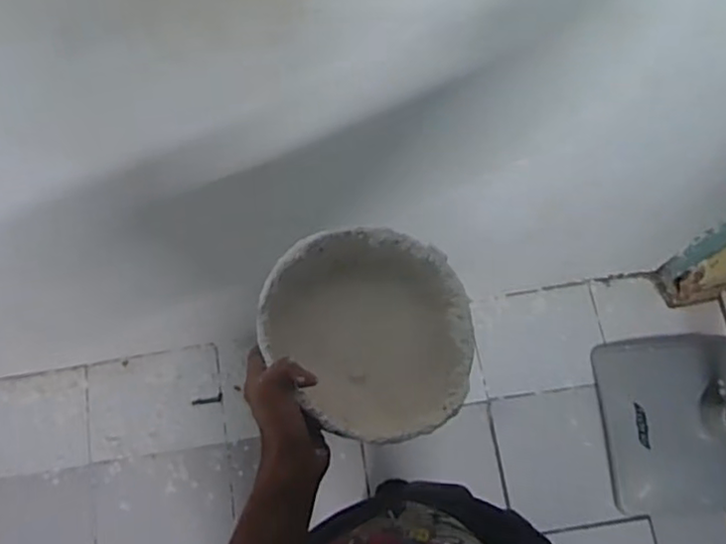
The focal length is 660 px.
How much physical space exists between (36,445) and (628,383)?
50.45 inches

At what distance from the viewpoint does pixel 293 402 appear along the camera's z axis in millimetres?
529

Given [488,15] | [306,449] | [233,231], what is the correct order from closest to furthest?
1. [306,449]
2. [488,15]
3. [233,231]

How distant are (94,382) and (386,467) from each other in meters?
0.663

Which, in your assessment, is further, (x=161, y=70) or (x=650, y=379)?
(x=650, y=379)

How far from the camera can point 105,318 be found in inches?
55.94

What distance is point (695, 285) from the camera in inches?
56.74

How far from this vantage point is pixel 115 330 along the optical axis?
1.435 metres

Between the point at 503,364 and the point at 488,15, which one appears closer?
the point at 488,15

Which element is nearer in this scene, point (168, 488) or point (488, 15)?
point (488, 15)

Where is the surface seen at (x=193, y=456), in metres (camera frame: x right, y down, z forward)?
(-0.360, 0.391, 1.402)

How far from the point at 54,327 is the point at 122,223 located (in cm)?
30.5

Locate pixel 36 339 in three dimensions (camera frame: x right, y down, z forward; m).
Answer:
(-0.717, 0.147, 1.447)

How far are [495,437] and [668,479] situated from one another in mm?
367

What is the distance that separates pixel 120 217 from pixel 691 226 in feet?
3.749

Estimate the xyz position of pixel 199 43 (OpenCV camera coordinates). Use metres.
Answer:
(-0.137, -0.191, 0.551)

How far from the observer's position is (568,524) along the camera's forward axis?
1.425 meters

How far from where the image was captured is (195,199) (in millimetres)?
1339

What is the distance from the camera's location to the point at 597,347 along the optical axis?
1.501 metres

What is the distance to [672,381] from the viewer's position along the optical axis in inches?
56.39

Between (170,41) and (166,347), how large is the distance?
103.0cm

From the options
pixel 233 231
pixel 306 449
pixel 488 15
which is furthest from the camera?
pixel 233 231

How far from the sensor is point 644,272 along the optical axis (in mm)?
1535
